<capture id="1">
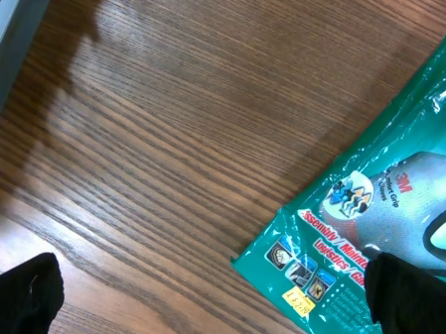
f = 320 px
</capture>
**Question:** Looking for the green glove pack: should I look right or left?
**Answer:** Right

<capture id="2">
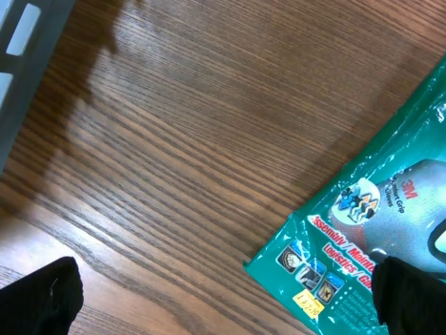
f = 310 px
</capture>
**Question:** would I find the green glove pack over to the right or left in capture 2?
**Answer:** Right

